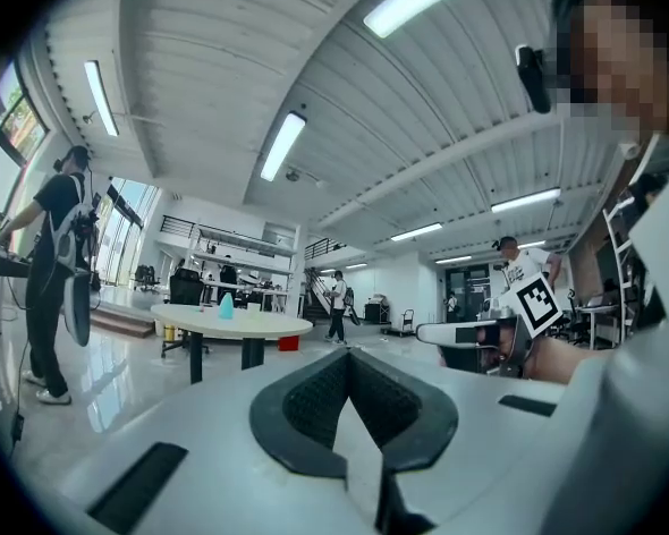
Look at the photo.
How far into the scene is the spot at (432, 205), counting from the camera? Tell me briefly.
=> Looks like 3.05 m.
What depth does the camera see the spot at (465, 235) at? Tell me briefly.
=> It's roughly 3.99 m from the lens.
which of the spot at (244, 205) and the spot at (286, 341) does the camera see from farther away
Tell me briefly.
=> It's the spot at (244, 205).
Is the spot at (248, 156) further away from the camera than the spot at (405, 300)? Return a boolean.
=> False
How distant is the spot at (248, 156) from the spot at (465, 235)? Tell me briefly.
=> ~5.37 m
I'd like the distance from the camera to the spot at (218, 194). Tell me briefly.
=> It's about 3.09 m away.
